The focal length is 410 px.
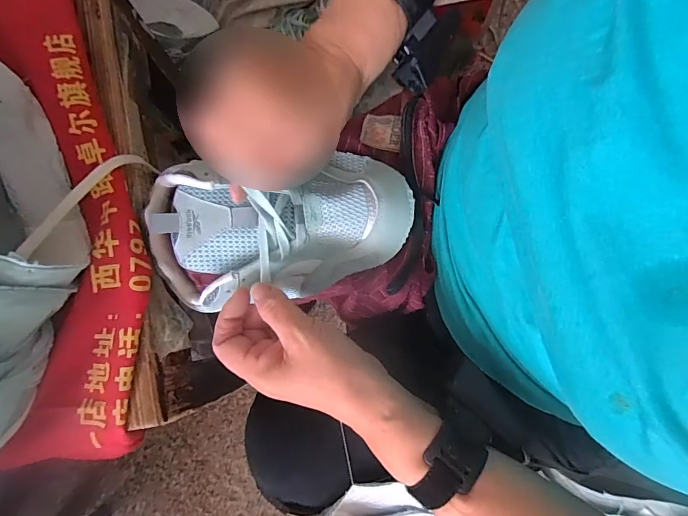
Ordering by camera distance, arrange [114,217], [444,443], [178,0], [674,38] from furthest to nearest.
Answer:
[178,0]
[114,217]
[444,443]
[674,38]

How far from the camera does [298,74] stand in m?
0.282

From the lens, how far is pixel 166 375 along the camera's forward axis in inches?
13.28

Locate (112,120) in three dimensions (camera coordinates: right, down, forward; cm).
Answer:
(-20.3, -12.0, 35.6)

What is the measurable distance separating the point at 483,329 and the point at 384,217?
4.76 inches

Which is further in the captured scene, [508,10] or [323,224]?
[508,10]

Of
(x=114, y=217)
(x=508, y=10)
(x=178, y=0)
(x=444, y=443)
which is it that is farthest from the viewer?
(x=508, y=10)

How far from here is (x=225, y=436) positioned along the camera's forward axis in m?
0.747

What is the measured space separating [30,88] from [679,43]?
435mm

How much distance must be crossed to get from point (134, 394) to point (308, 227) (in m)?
0.185

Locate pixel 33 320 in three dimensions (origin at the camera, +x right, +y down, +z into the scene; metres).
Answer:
(-0.200, 0.040, 0.262)

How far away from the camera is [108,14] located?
0.380 meters

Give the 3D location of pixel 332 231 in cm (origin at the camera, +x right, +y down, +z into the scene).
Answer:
(-0.9, -2.1, 32.1)

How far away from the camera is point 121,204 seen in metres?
0.321

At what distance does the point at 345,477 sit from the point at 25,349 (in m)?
0.254

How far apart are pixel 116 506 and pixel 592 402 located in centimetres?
82.6

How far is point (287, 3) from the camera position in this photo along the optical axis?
815mm

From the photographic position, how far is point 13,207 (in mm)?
318

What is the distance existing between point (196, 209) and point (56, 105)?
0.478ft

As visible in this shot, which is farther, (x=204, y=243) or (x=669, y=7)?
(x=204, y=243)

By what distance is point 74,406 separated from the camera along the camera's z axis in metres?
0.307

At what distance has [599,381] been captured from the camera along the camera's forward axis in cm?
19.3

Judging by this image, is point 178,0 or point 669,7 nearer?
point 669,7
